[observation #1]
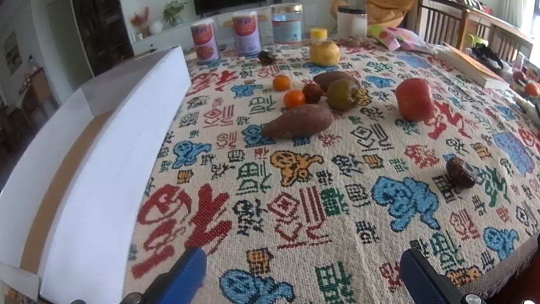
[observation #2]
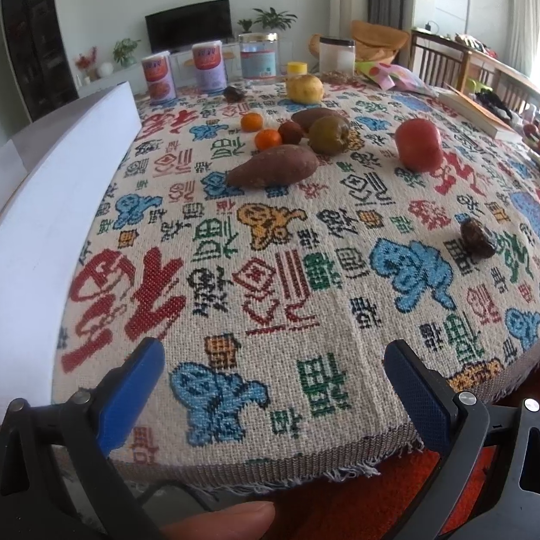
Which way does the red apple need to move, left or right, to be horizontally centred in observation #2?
left
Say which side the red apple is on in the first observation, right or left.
right
